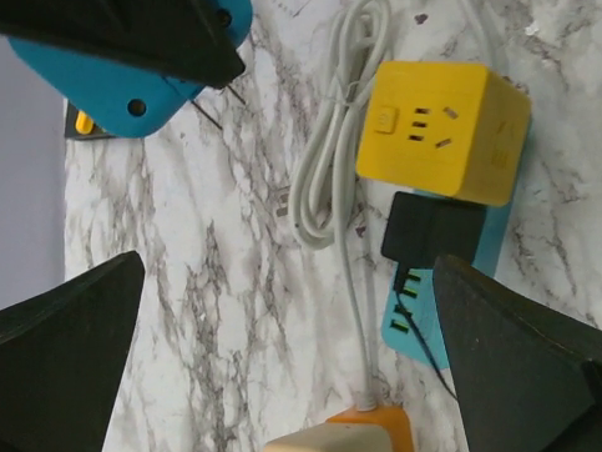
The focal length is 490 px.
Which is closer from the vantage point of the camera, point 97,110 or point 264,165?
point 97,110

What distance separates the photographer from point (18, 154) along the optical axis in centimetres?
67.1

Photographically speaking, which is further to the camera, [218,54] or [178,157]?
[178,157]

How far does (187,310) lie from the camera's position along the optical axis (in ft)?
1.59

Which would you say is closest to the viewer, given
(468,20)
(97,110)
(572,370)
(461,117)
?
(572,370)

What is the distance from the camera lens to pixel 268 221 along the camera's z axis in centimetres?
41.7

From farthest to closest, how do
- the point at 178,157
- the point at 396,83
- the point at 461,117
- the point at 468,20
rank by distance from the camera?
the point at 178,157 → the point at 468,20 → the point at 396,83 → the point at 461,117

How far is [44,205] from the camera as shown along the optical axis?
2.262 feet

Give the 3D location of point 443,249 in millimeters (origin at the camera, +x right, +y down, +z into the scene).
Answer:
(70, 11, 242)

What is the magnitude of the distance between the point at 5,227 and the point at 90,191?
0.13 metres

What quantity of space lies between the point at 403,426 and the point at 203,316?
0.22m

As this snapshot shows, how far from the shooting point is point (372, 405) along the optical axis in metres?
0.33

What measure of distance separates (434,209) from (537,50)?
128mm

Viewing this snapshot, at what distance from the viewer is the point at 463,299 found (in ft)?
0.40

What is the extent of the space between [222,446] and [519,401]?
0.41 metres

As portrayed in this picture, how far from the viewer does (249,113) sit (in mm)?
438

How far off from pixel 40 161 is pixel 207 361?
0.42m

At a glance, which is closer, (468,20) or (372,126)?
(372,126)

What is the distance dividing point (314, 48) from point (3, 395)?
0.36 m

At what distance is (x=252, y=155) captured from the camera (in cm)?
43.4

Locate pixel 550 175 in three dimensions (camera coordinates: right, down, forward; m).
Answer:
(0.140, -0.028, 0.270)

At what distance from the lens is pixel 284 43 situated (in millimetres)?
414

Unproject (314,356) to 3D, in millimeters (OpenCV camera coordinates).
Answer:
(11, 99, 377)
